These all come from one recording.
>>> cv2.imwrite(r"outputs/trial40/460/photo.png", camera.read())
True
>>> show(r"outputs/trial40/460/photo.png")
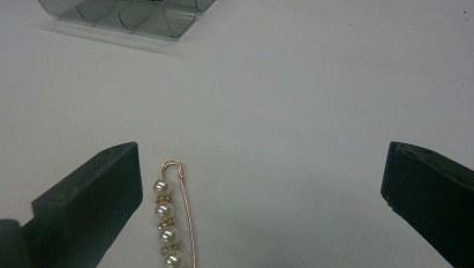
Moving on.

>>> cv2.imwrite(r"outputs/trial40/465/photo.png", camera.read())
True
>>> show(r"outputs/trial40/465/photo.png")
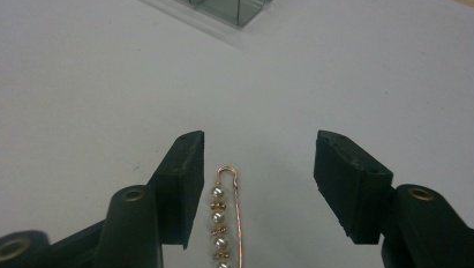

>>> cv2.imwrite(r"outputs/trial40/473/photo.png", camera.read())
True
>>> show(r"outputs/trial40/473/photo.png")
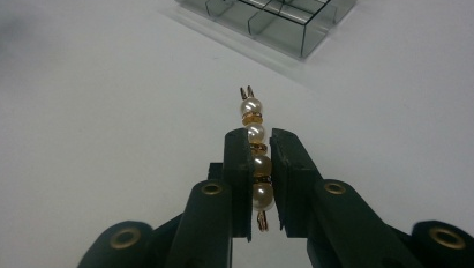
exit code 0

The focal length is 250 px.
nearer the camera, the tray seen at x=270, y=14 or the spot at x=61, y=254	The spot at x=61, y=254.
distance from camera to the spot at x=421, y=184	17.3 cm.
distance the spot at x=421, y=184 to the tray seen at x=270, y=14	22.3 cm.
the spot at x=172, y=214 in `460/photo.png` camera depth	15.0 cm.
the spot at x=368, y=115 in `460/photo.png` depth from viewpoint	18.9 cm.
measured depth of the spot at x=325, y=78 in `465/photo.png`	23.3 cm.
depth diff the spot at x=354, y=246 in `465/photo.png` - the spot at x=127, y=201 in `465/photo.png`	9.3 cm.
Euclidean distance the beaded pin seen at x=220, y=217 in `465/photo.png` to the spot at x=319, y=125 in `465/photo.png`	10.8 cm.
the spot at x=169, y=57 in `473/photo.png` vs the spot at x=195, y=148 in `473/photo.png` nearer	The spot at x=195, y=148 in `473/photo.png`.
